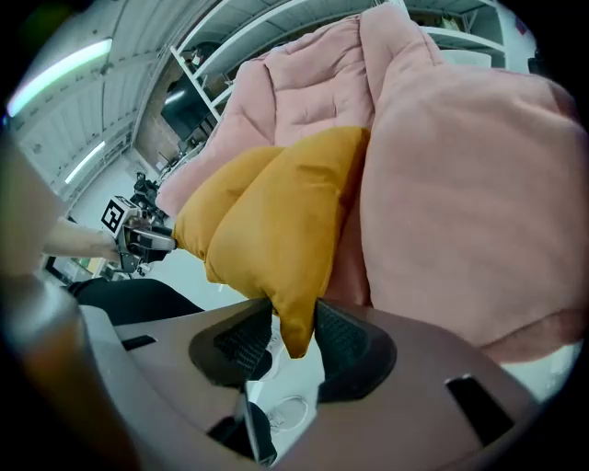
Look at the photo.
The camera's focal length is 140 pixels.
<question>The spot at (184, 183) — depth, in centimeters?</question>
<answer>About 31.3 centimeters from the camera.</answer>
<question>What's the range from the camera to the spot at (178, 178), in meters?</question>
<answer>It's about 0.310 meters away.</answer>
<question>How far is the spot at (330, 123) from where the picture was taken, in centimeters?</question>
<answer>Roughly 35.7 centimeters.</answer>
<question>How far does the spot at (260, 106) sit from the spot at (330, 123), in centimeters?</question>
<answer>Best guess: 27.2 centimeters.</answer>
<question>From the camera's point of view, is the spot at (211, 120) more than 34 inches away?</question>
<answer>yes</answer>
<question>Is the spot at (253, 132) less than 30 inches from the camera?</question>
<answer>yes</answer>
